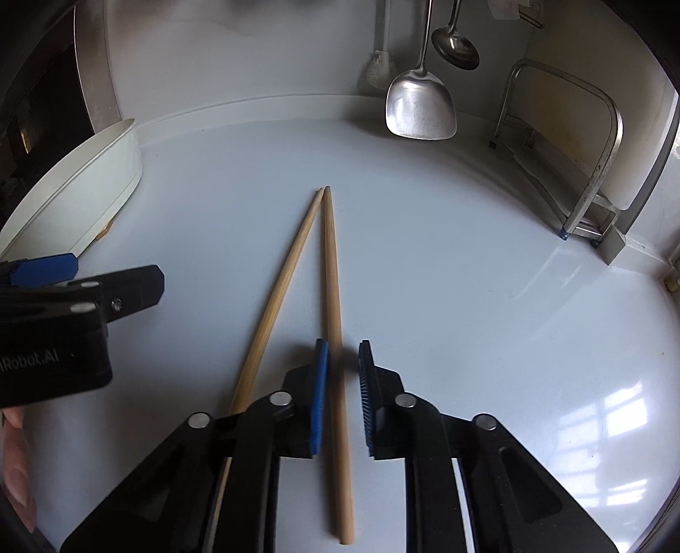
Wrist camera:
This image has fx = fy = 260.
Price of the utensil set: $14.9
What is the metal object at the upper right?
It's a metal rack holding a board.
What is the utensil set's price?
$14.9
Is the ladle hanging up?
Yes, it is.
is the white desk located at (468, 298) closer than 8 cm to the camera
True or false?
false
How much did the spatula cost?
The photo can't show what the spatula cost.
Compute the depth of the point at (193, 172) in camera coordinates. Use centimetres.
24.2 cm
